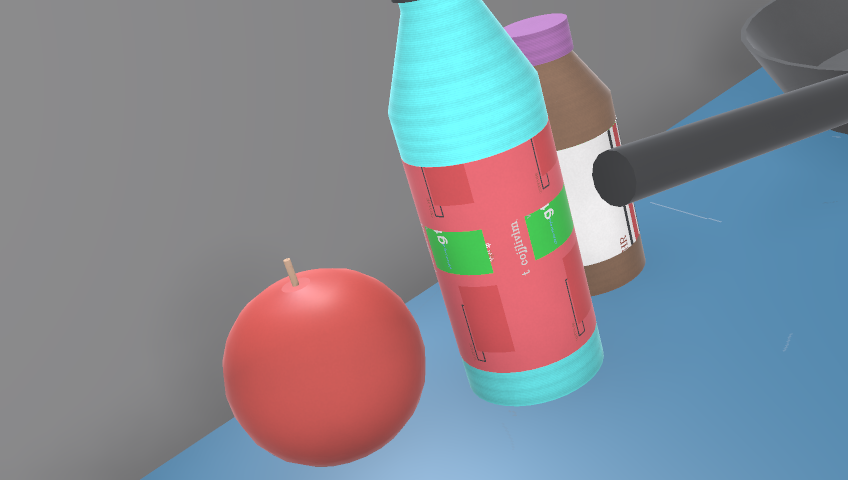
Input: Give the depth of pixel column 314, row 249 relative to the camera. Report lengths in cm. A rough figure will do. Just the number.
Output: 43
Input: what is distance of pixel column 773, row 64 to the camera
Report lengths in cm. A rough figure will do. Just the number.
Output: 51
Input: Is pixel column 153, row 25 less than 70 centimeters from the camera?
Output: yes
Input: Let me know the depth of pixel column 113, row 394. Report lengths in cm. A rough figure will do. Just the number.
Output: 38
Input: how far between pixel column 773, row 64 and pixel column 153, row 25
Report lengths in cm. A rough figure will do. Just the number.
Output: 31
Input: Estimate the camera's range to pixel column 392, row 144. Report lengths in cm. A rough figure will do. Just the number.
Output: 45
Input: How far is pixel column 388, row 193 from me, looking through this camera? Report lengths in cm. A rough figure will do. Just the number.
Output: 46
